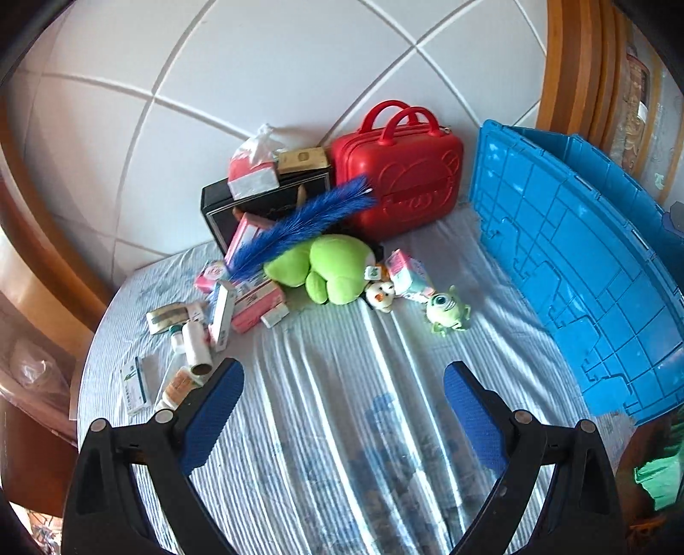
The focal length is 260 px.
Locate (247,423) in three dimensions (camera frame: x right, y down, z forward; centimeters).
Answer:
(-15.5, 22.1, 37.4)

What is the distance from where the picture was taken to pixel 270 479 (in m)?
0.316

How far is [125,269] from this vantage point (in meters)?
0.630

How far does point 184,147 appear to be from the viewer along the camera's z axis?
45.6 centimetres

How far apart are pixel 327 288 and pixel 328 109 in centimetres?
40.6

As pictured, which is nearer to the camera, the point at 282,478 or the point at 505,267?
the point at 282,478

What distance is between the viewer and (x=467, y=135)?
23.90 inches

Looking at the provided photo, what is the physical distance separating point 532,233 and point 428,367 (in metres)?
0.292

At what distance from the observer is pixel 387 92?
0.484 m

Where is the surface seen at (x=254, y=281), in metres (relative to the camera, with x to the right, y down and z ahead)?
(-0.169, -0.015, 0.488)

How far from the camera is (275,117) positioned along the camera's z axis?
477mm

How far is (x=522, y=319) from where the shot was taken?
0.438 m

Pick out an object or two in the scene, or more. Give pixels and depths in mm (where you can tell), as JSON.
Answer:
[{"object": "red case", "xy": [399, 170], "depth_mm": 451}, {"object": "blue feather duster", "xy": [299, 226], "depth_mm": 452}, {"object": "red tissue pack", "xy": [250, 170], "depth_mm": 410}, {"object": "big blue crate", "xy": [589, 273]}, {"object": "small one-eyed green toy", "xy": [447, 305], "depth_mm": 422}, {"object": "black box", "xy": [240, 205], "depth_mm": 473}]

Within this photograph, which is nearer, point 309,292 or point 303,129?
point 309,292

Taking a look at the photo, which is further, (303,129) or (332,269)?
(303,129)

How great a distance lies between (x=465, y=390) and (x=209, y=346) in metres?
0.484

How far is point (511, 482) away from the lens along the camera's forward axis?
0.042 meters

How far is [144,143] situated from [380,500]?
825 millimetres
